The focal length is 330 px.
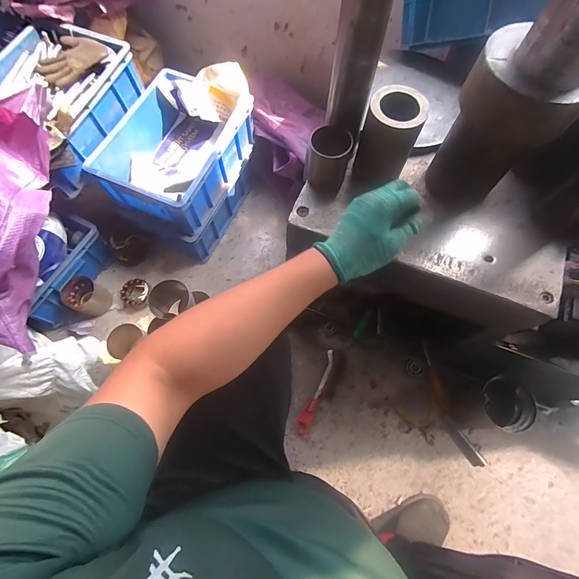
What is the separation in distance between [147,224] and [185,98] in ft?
1.20

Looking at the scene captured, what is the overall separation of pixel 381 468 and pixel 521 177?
72.5 cm

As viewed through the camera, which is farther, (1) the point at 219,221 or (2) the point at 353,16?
(1) the point at 219,221

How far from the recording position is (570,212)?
1.728 feet

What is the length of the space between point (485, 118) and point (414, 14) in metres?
0.35

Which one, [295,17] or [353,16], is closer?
[353,16]

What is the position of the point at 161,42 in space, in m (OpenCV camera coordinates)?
(-0.470, -0.905, 1.192)

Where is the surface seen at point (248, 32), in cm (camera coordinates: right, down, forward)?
(-13.5, -85.1, 107.6)

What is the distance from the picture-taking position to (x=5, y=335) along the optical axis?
41.3cm

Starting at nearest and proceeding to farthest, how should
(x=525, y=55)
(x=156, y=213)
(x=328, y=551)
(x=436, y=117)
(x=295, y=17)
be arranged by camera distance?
1. (x=328, y=551)
2. (x=525, y=55)
3. (x=436, y=117)
4. (x=156, y=213)
5. (x=295, y=17)

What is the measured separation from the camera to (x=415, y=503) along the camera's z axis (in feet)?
2.55

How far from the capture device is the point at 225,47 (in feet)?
3.77

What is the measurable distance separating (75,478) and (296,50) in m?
1.25

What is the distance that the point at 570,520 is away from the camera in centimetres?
78.9

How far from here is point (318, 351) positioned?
0.93 m

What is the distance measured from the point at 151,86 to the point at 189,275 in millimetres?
538

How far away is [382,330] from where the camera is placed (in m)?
0.91

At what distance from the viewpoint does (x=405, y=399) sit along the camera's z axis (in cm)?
89.4

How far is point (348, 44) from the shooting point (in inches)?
17.22

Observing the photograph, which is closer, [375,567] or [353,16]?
[375,567]

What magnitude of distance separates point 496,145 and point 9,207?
0.67 metres

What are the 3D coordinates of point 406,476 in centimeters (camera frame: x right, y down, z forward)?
(29.5, 47.0, 82.4)

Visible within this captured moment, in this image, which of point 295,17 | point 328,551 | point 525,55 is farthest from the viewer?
point 295,17
